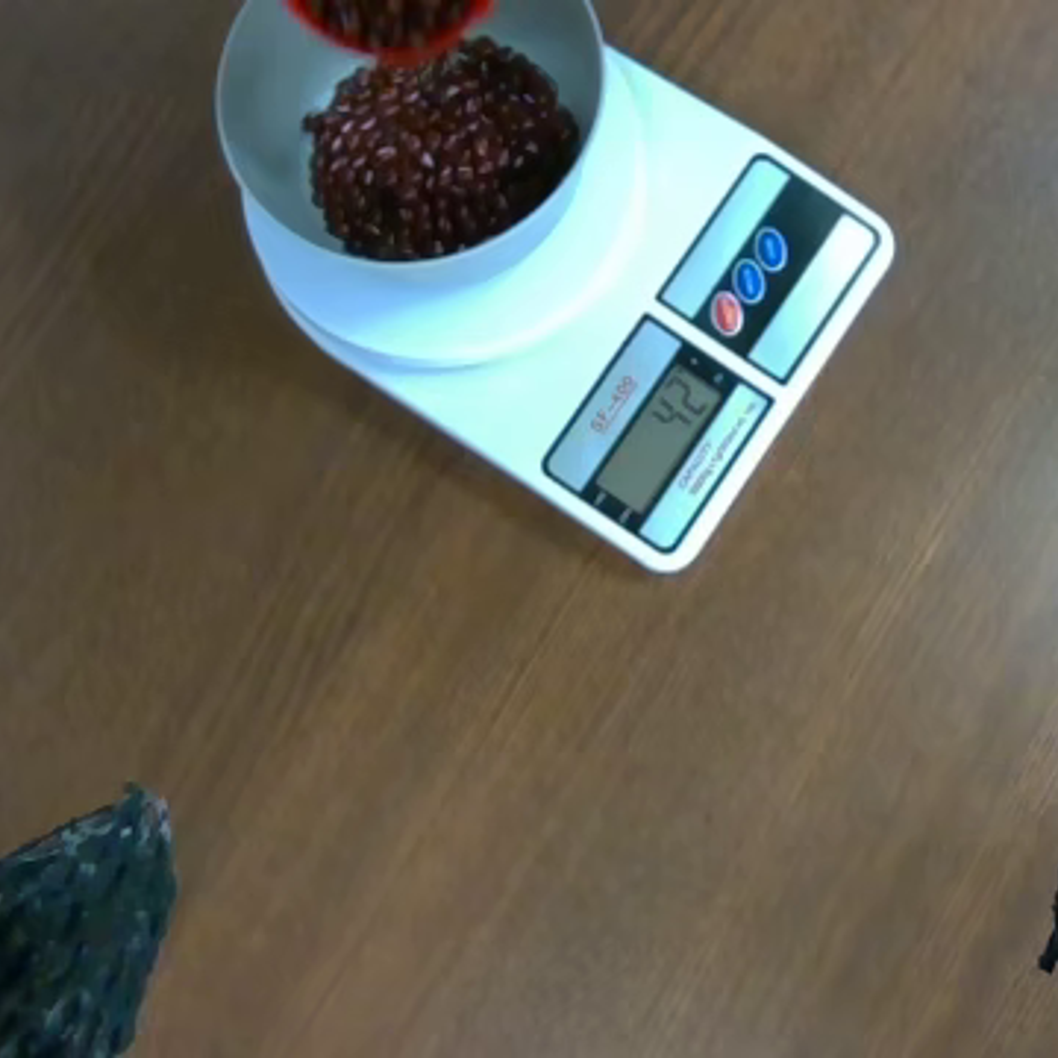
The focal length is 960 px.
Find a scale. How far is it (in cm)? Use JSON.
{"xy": [612, 365], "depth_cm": 33.7}
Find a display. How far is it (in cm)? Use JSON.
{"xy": [677, 412], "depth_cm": 33.8}
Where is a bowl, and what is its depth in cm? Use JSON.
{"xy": [286, 69], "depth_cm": 31.6}
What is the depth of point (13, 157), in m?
0.388
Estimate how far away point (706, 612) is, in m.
0.345
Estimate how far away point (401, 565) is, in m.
0.353
